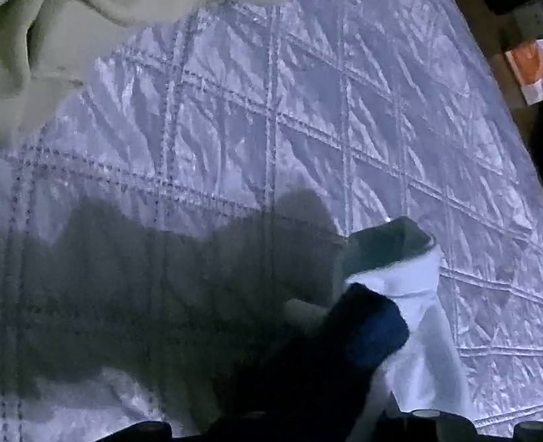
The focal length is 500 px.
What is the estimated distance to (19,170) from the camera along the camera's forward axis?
138mm

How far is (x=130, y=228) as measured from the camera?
161 mm

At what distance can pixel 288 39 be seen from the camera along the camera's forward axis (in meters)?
0.238

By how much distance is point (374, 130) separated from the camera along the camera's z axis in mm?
271

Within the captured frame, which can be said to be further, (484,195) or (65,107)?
(484,195)

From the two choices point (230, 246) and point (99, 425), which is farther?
point (230, 246)

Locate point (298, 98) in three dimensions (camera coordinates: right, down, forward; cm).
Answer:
(1.2, -5.9, 23.3)

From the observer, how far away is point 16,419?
11.9 centimetres

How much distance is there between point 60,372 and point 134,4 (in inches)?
4.81

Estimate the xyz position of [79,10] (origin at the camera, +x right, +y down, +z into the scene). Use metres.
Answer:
(-0.064, -0.068, 0.141)

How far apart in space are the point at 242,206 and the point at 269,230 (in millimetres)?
16

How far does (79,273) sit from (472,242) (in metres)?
0.269

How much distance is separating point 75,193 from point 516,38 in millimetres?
1188

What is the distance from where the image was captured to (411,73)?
0.319 meters

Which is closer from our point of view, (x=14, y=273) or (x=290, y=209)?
(x=14, y=273)

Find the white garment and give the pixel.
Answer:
(420, 350)

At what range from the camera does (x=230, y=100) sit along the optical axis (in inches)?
8.01

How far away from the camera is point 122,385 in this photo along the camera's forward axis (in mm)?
145
